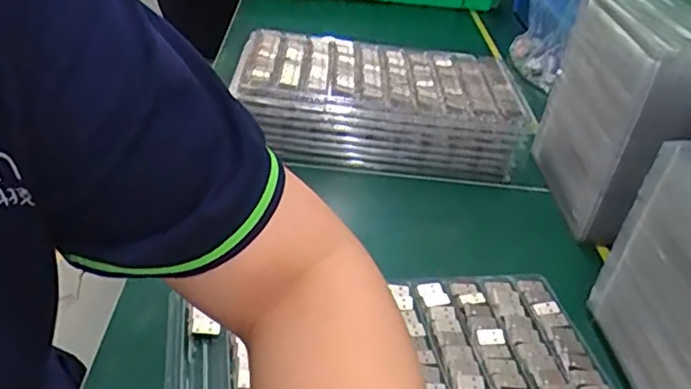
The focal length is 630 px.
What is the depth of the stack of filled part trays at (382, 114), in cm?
69.2
